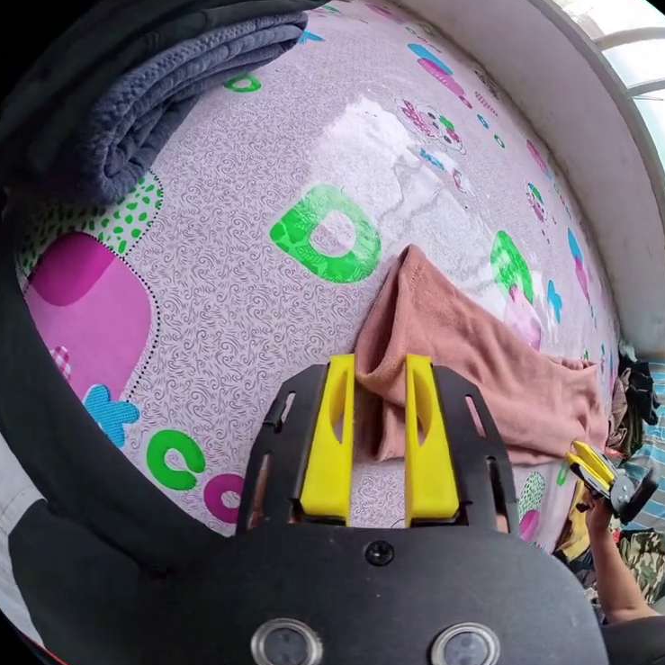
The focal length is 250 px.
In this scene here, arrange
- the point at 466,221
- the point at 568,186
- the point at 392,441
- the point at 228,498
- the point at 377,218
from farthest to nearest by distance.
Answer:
the point at 568,186
the point at 466,221
the point at 377,218
the point at 392,441
the point at 228,498

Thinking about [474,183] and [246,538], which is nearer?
[246,538]

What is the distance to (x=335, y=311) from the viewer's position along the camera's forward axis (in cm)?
19.7

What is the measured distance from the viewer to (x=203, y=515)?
0.454 feet

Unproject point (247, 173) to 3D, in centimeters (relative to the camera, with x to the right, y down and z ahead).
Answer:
(-7.4, -13.2, 18.5)

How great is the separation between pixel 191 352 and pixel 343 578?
15.8 centimetres

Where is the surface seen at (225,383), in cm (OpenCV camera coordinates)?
(-7.3, 3.3, 16.2)

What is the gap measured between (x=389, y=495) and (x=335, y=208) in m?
0.26

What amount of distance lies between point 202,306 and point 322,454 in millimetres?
136

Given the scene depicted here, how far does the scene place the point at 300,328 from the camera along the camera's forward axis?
186mm

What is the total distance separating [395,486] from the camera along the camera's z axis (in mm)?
197

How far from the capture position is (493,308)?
0.28m

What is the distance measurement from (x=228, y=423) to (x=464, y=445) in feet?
0.48

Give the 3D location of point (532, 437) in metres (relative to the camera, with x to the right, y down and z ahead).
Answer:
(0.287, 0.149, 0.269)

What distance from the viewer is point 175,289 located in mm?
157

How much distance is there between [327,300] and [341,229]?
0.07 m

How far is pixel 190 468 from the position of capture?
0.14 metres

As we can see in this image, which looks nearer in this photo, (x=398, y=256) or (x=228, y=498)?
(x=228, y=498)

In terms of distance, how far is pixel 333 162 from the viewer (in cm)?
21.7

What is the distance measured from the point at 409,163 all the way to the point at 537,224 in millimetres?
377

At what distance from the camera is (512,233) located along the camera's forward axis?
33.8cm

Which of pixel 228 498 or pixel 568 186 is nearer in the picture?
pixel 228 498

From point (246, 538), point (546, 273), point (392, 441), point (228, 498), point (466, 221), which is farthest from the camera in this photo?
point (546, 273)
